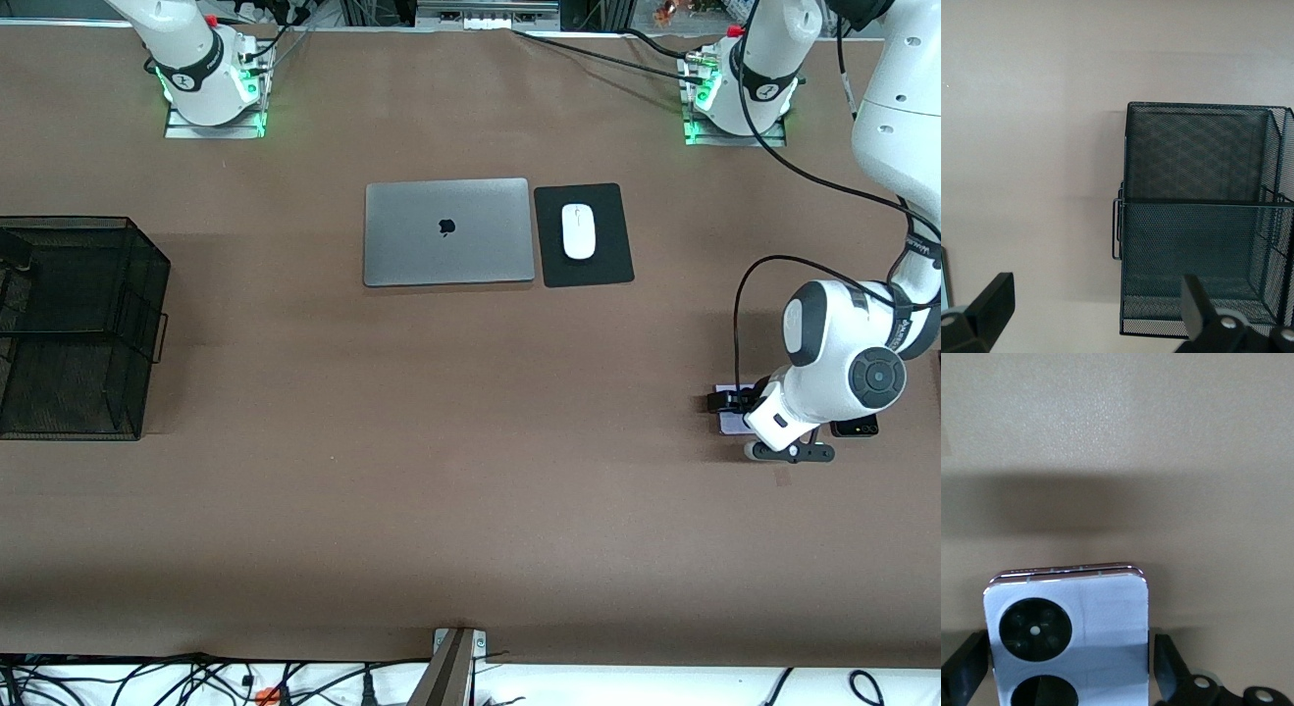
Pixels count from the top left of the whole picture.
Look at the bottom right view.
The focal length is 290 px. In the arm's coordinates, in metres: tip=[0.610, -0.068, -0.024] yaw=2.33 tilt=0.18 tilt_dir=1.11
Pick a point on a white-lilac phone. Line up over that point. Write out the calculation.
White-lilac phone: pixel (1070, 637)
Where the gripper would land: (1071, 640)
Offset right in the picture ≈ -0.001 m
Offset up in the picture ≈ 0.023 m
Picture right, in the arm's axes = (cos(yaw), sin(yaw)) = (cos(2.33), sin(2.33)) = (-0.688, 0.725)
Picture up, in the arm's axes = (-sin(yaw), cos(yaw)) = (-0.725, -0.688)
Move = offset right · picture right + offset up · picture up = -0.001 · (-0.688, 0.725) + 0.023 · (-0.725, -0.688) = (-0.016, -0.017) m
New position = tip + move = (0.610, -0.068) + (-0.016, -0.017) = (0.594, -0.085) m
Distance to move = √((-0.016)² + (-0.017)²) = 0.023 m
Lined up already (within 0.02 m)? 0.023 ≥ 0.02, so no
